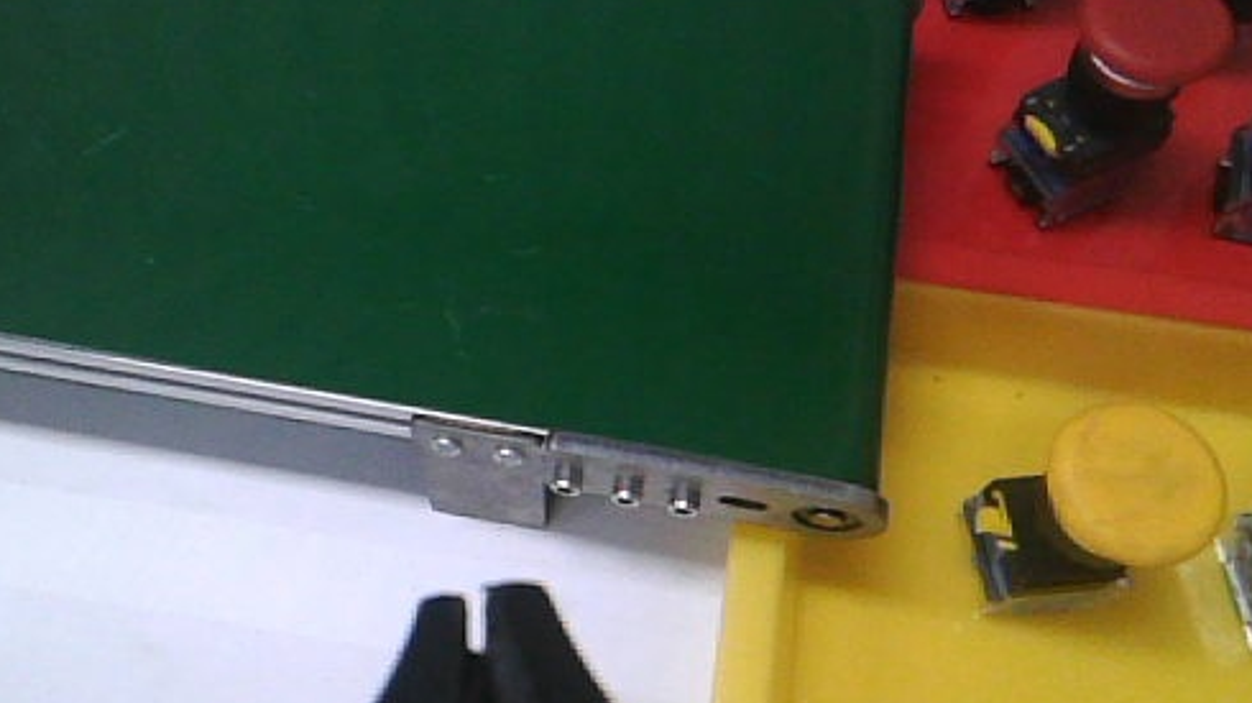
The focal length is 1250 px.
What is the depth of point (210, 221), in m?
0.33
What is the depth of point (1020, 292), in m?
0.35
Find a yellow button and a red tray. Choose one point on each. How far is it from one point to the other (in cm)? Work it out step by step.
Yellow button: pixel (1135, 484), depth ≈ 28.1 cm
Red tray: pixel (1148, 254), depth ≈ 38.6 cm
Difference across the image ≈ 8.3 cm
Depth difference = 38.6 - 28.1 = 10.5 cm
Total distance = √(difference across the image² + depth difference²) = √(8.3² + 10.5²) = 13.4 cm
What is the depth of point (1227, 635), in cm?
34.1
